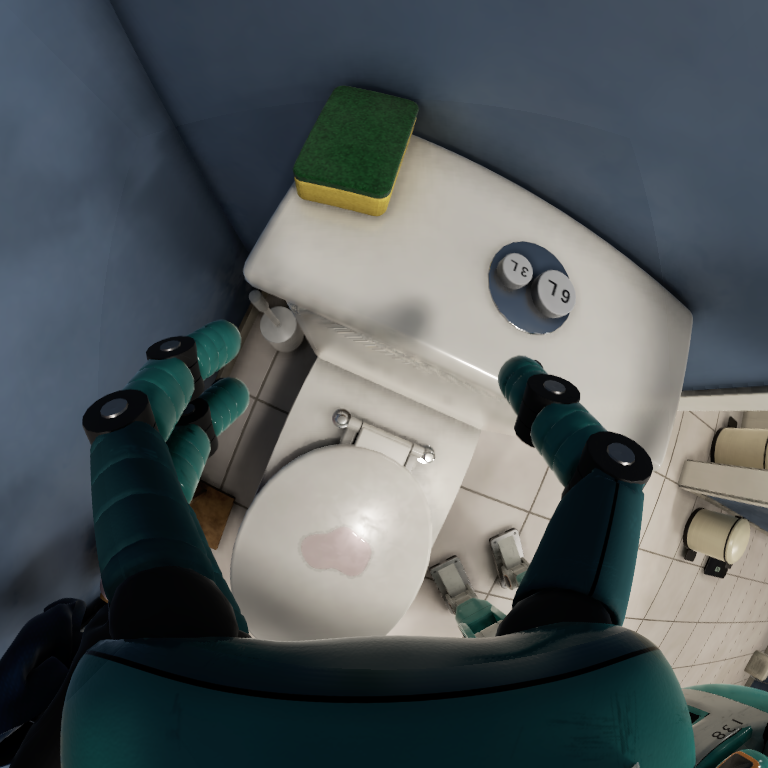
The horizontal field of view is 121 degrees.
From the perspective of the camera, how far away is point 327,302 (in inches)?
8.94

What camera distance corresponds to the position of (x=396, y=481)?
591 mm

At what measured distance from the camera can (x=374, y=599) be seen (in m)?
0.575

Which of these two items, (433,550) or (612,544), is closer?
(612,544)

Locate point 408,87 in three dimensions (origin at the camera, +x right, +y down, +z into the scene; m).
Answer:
(0.018, -0.213, 0.200)

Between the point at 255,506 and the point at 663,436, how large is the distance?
58.0 cm

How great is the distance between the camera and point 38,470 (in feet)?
1.039

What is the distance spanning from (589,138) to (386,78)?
5.82 inches

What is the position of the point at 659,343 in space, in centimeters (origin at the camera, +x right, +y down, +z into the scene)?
(24.3, -3.6, 25.6)

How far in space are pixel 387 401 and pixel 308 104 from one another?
484 millimetres

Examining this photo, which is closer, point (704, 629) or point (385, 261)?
point (385, 261)

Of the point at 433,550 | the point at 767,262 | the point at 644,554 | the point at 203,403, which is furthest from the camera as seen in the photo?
the point at 644,554

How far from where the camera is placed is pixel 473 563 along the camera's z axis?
102.4cm

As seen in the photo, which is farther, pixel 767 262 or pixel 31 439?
pixel 31 439

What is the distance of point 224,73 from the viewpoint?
22.2cm

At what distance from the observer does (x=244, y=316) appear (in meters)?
0.920

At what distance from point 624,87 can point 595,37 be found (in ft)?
0.116

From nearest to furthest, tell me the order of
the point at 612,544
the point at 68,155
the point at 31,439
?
the point at 612,544 < the point at 68,155 < the point at 31,439

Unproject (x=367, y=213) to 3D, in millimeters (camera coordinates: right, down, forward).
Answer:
(-11, -116, 228)

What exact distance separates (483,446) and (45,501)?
3.453 ft

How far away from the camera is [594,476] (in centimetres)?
7.1

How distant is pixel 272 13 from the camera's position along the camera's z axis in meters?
0.151

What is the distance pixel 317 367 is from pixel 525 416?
0.546 meters
